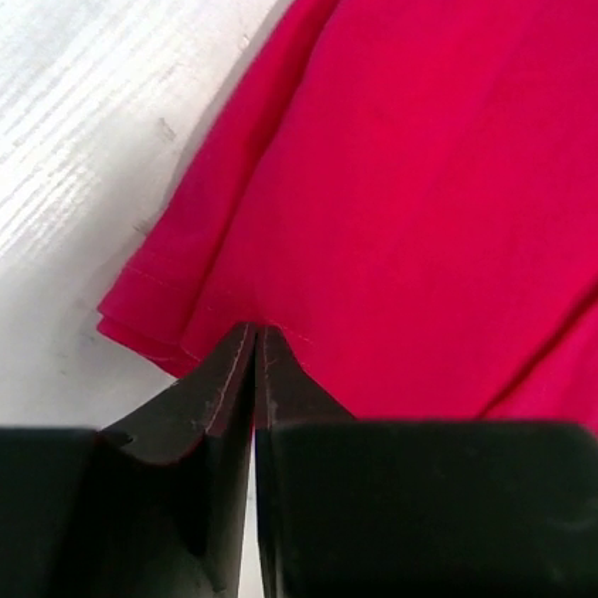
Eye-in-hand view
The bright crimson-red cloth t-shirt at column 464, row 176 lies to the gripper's right.
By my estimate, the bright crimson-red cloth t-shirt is 18.7 centimetres from the camera.
